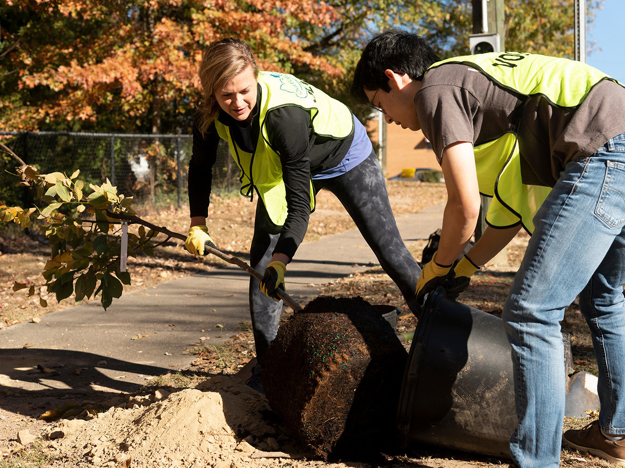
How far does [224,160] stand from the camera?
1464cm

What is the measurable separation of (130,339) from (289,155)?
96.1 inches

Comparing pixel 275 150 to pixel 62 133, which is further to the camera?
pixel 62 133

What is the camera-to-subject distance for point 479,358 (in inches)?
85.1

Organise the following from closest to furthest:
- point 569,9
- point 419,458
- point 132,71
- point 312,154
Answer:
point 419,458 → point 312,154 → point 132,71 → point 569,9

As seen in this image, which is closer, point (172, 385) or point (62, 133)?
point (172, 385)

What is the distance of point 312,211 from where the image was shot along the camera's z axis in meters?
2.84

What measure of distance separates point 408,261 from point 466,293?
234cm

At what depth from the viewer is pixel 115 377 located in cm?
355

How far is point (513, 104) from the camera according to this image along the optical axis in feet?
6.27

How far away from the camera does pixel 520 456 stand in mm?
1816

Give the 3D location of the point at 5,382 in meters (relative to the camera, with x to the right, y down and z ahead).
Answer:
(-1.85, 0.90, 3.41)

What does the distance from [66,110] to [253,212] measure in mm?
4109

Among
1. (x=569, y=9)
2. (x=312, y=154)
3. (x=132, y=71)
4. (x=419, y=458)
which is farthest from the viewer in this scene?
(x=569, y=9)

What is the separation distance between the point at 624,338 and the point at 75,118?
10325 millimetres

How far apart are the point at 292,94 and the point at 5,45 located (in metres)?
9.99

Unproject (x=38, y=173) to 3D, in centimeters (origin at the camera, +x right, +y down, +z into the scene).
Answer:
(-152, -34, 313)

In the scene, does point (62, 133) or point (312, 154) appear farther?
point (62, 133)

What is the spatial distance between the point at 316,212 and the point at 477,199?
10642 mm

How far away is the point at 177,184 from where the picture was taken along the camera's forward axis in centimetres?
1217

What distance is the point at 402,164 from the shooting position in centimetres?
4299

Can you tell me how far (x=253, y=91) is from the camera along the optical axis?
2.57 metres

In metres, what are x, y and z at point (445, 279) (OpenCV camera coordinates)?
(0.54, 0.18, 2.29)
